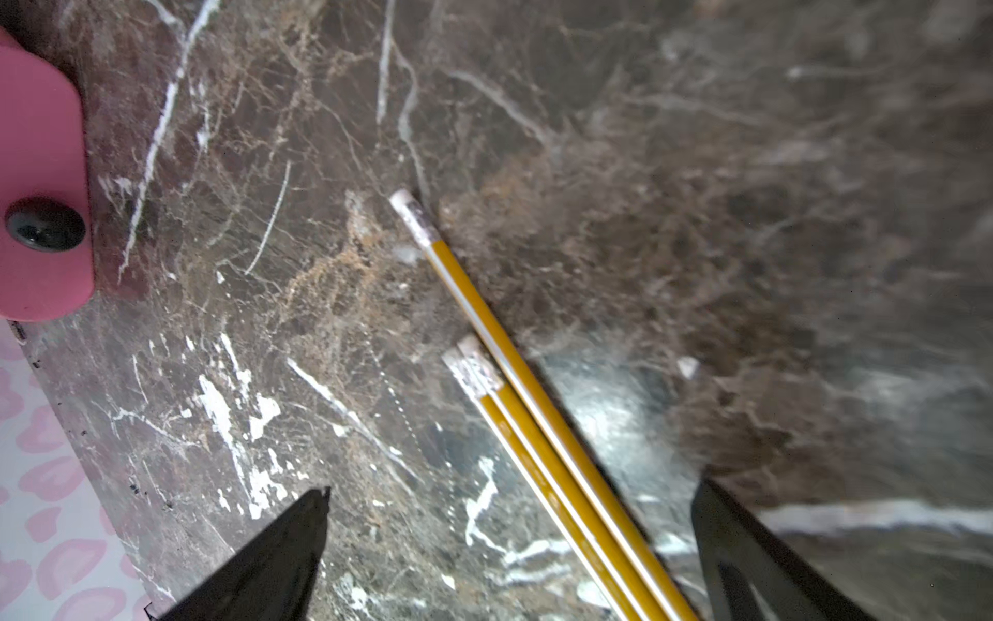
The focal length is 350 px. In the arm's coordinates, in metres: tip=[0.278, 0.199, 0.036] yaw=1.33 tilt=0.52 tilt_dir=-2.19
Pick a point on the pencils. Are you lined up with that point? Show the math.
Pencils: at (542, 435)
Where the gripper would land: (540, 459)
Error right in the image: about -0.001 m
Error up in the image: about 0.007 m
Image right, in the arm's axes = (cos(yaw), sin(yaw)) = (cos(1.33), sin(1.33)) = (0.238, 0.971)
Image up, in the arm's axes = (-sin(yaw), cos(yaw)) = (-0.971, 0.238)
Move = error right * image right + error up * image up = -0.001 * (0.238, 0.971) + 0.007 * (-0.971, 0.238) = (-0.007, 0.001) m
Target = tip + move = (0.278, 0.199) + (-0.007, 0.001) = (0.271, 0.200) m
Distance to move = sqrt((-0.007)^2 + 0.001^2) = 0.007 m
Lined up (within 0.02 m)? 0.007 < 0.02, so yes
